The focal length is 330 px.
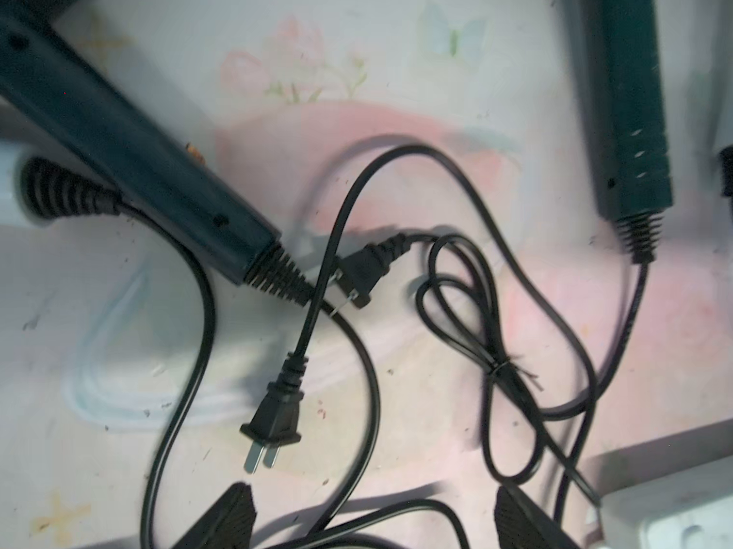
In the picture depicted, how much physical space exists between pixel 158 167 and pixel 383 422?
6.04 inches

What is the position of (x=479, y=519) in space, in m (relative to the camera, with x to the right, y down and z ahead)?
(0.063, 0.129, 0.172)

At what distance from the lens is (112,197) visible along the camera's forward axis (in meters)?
0.15

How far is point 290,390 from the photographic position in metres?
0.15

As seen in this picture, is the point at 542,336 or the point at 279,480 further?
the point at 542,336

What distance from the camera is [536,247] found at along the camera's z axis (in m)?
0.20

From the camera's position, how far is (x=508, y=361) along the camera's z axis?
181 millimetres

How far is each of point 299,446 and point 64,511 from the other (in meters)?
0.11

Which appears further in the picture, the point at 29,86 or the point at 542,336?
the point at 542,336

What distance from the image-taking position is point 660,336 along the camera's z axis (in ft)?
0.66

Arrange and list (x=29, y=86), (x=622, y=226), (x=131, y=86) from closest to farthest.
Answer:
(x=29, y=86) < (x=131, y=86) < (x=622, y=226)

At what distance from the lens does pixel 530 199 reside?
0.20m

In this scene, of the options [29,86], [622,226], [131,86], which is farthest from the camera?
[622,226]

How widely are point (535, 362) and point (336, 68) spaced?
194mm

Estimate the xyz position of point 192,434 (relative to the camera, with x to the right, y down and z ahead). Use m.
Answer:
(-0.084, 0.073, 0.157)

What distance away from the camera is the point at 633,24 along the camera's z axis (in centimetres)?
17.4

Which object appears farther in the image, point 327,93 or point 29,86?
point 327,93

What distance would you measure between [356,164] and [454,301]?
0.09 meters

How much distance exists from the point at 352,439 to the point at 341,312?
0.06 meters

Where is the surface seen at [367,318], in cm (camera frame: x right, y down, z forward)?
(0.1, 2.3, 17.5)

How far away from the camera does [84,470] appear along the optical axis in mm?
148

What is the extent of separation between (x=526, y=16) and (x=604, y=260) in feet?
0.49

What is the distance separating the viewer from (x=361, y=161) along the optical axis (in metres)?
0.18
